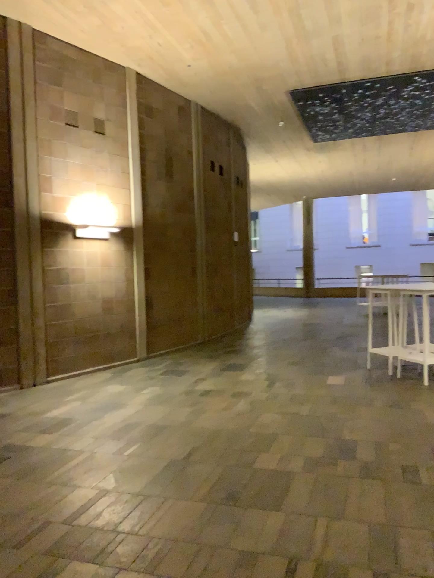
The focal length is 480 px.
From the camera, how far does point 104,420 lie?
4711 millimetres

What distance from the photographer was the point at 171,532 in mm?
2678

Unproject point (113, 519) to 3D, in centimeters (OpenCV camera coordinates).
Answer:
(-61, 140, 285)

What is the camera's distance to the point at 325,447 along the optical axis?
3.85 m

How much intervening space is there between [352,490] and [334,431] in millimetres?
1095

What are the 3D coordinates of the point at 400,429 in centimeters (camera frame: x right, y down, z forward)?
(160, 127, 419)

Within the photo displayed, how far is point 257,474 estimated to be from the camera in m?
3.39

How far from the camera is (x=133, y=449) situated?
155 inches

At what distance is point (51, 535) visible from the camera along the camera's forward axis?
2705 millimetres

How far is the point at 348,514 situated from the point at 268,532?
505mm

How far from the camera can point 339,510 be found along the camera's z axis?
2859 millimetres

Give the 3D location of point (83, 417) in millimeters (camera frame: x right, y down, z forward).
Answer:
(-1320, 1347, 4809)

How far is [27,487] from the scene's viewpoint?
3328 mm

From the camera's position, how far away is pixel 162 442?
13.3 feet
